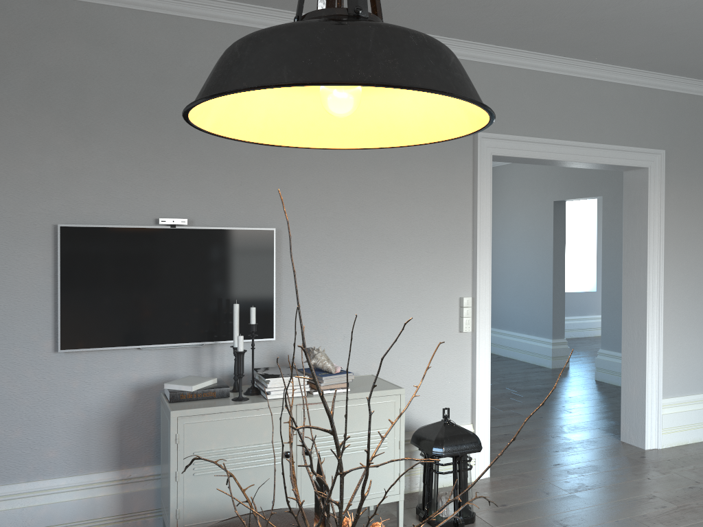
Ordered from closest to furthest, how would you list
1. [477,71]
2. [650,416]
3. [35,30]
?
[35,30] < [477,71] < [650,416]

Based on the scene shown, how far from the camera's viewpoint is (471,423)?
3869mm

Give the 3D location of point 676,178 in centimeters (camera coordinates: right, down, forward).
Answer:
(244, -61, 457)

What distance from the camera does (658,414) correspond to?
14.7 ft

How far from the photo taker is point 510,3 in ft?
10.3

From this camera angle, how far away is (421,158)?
3695mm

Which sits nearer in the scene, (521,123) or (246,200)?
(246,200)

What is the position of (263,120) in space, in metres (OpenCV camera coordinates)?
(-0.17, -0.27, 1.17)

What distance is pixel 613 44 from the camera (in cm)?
378

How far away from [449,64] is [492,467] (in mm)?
3720

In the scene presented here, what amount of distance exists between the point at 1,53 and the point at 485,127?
2659 mm

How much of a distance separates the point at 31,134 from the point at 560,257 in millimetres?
6306

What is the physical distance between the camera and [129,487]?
9.95ft

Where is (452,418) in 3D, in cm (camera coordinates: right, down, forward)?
(63, 99, 381)

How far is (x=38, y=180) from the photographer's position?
287 cm

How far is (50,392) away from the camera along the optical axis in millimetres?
2907

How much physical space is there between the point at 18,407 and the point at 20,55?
5.40ft

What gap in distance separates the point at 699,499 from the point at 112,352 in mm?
3409

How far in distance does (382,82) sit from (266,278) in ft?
8.48

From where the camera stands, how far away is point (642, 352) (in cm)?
449

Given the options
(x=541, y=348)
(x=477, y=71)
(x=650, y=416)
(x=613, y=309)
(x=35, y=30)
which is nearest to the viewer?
(x=35, y=30)

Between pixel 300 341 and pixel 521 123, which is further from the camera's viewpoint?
pixel 521 123

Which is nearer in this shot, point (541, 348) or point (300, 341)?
point (300, 341)
